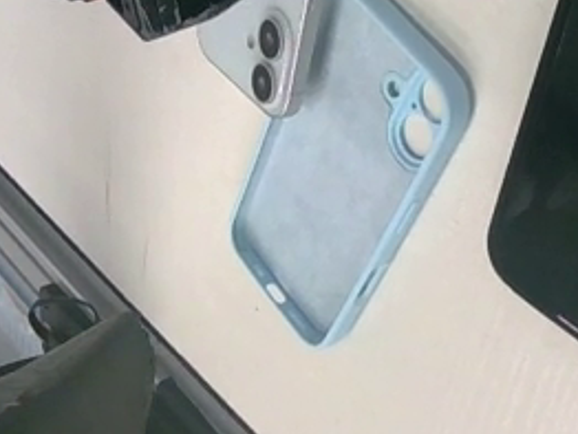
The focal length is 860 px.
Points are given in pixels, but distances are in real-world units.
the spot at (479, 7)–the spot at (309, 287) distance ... 15.7 centimetres.
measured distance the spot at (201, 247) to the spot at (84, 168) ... 12.3 centimetres.
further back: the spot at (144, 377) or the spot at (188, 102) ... The spot at (188, 102).
